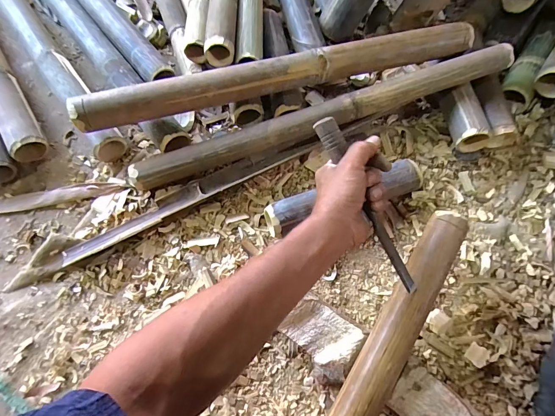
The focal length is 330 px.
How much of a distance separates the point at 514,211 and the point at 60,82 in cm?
82.0

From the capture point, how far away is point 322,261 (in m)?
0.341

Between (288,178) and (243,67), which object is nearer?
(243,67)

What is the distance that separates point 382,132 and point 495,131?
0.181 meters

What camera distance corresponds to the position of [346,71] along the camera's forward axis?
0.553 metres

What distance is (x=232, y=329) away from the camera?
0.288 metres

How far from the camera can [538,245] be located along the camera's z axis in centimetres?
54.8

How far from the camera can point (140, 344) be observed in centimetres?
26.4

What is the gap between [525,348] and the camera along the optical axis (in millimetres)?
486

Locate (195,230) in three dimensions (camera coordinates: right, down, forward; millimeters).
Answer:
(-135, 37, 549)

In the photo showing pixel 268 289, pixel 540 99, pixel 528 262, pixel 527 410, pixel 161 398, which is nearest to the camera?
pixel 161 398

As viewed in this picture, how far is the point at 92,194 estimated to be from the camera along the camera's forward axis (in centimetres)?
56.5

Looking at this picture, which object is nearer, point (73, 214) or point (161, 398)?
point (161, 398)

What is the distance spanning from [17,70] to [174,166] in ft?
1.352

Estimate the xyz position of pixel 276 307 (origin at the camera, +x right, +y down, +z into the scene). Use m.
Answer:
(-0.001, 0.094, 0.315)

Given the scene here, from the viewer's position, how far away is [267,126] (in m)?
0.535

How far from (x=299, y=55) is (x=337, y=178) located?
0.268m

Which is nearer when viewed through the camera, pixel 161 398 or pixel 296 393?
pixel 161 398

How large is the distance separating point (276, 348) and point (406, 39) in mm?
539

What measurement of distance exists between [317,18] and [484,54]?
0.310 m

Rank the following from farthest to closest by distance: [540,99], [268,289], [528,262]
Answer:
[540,99] → [528,262] → [268,289]

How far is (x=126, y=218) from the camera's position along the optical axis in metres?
0.540

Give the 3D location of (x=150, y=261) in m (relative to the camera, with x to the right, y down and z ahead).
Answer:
(-0.200, 0.084, 0.526)
